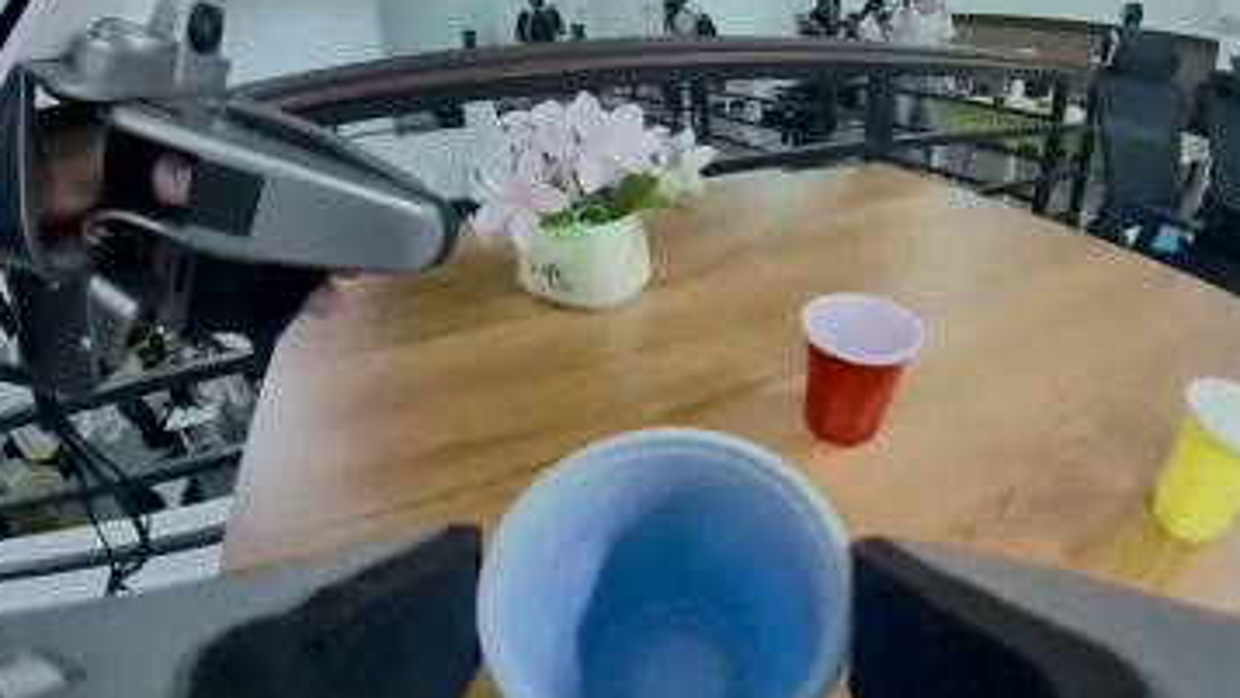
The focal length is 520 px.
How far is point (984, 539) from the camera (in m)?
0.242
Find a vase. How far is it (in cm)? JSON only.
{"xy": [592, 265], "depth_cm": 46.0}
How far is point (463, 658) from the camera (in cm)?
8.0
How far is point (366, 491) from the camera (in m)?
0.280
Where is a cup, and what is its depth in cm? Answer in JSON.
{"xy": [863, 338], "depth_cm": 32.6}
